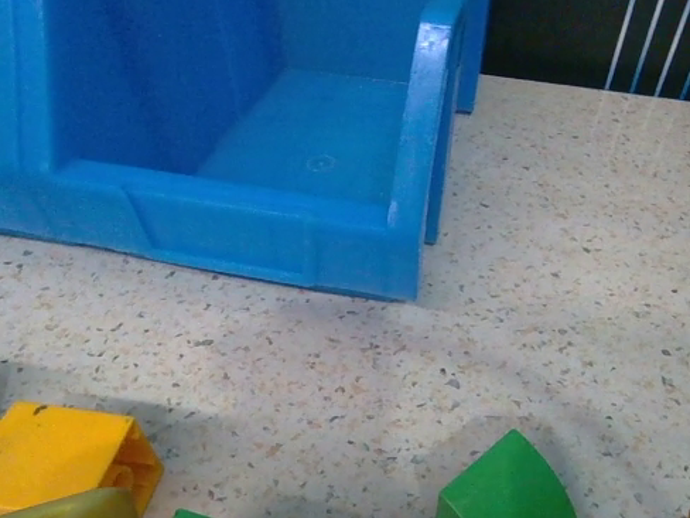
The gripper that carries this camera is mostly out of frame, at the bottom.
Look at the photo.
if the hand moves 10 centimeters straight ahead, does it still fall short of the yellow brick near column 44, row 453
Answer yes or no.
no

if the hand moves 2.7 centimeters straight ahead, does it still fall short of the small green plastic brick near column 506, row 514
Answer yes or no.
yes

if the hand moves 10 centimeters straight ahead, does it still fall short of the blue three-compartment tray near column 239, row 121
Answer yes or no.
yes

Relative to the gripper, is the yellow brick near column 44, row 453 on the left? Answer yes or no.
yes

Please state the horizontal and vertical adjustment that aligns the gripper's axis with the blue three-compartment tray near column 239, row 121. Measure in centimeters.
The in-plane displacement from the gripper axis to the blue three-compartment tray near column 239, row 121 amounts to 10.2 centimeters to the left and 2.8 centimeters up.

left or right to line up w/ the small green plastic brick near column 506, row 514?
Relative to the end effector, the small green plastic brick near column 506, row 514 falls on the right.

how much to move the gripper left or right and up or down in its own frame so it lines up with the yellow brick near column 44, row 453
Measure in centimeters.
To line the gripper up with the yellow brick near column 44, row 453 in its own frame, it should move 10.2 centimeters to the left and 3.1 centimeters down.

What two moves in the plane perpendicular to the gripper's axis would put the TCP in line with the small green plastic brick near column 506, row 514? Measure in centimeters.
The alignment correction needed for the small green plastic brick near column 506, row 514 in the tool frame is 2.6 centimeters to the right and 4.3 centimeters down.

